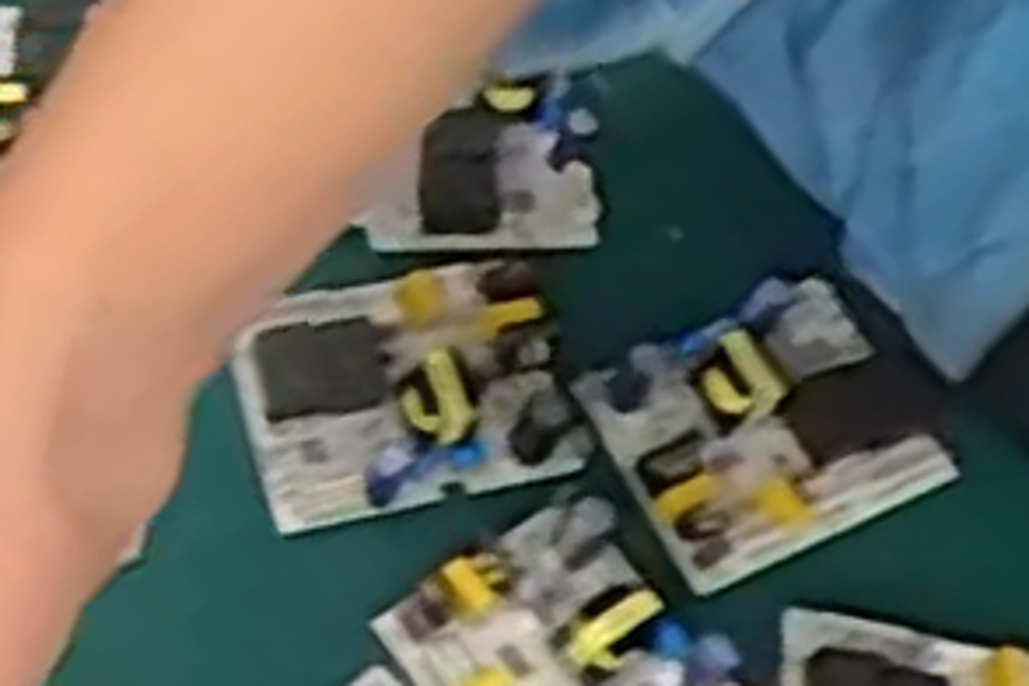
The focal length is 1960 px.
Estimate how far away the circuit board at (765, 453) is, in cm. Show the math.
Endpoints: (650, 526), (939, 380)
Physical size ≈ 8.3 cm
Apparent size = √((939 − 650)² + (526 − 380)²) = 324 px
Depth = focal length × physical size / apparent size = 1960 × 8.3 / 324 = 50.2 cm
